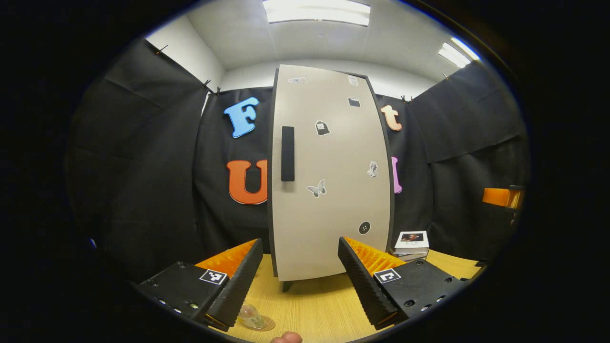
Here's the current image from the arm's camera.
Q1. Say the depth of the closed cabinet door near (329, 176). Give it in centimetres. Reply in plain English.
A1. The depth of the closed cabinet door near (329, 176) is 36.2cm.

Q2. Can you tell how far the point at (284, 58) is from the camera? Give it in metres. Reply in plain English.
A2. The point at (284, 58) lies at roughly 1.333m from the camera.

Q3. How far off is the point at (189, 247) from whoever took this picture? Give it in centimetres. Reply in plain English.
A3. The camera sees the point at (189, 247) at a depth of 59.7cm.

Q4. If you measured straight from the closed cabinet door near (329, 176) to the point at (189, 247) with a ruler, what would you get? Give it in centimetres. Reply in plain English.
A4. The distance from the closed cabinet door near (329, 176) to the point at (189, 247) is 90.3cm.

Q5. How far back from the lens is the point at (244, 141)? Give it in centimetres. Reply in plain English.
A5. The point at (244, 141) is at a depth of 84.6cm.

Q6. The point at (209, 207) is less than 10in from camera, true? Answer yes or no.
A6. no

